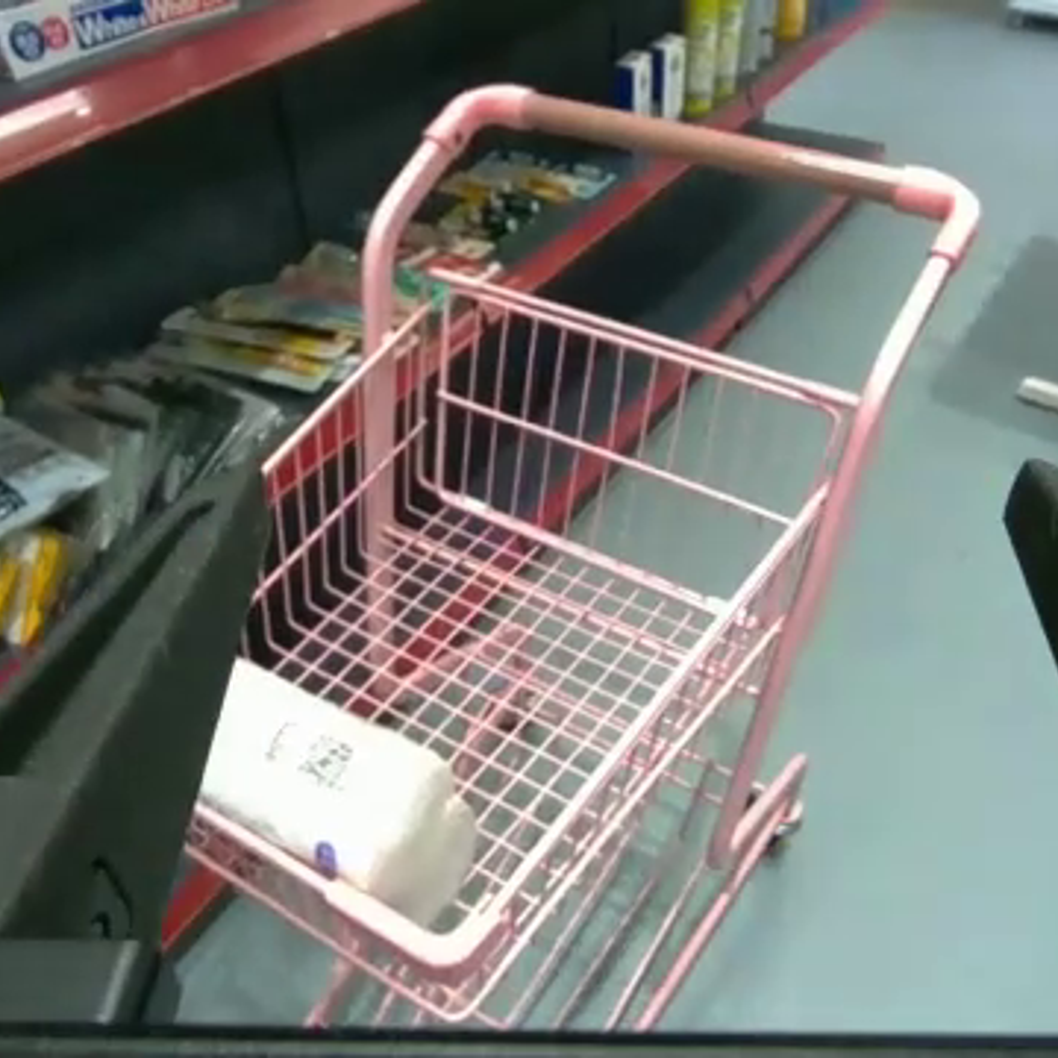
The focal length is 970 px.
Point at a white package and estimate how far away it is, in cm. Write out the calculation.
Position in the image: (321, 780)
Edges: (306, 858), (373, 724)
Span in the image = sqrt((373 - 306)^2 + (858 - 724)^2) = 150 px
Physical span: about 7.1 cm
Distance from the camera = focal length * physical span / span in the image = 970 * 7.1 / 150 = 45.9 cm
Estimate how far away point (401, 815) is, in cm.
47.3
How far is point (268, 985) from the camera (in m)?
1.18
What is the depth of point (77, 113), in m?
0.73
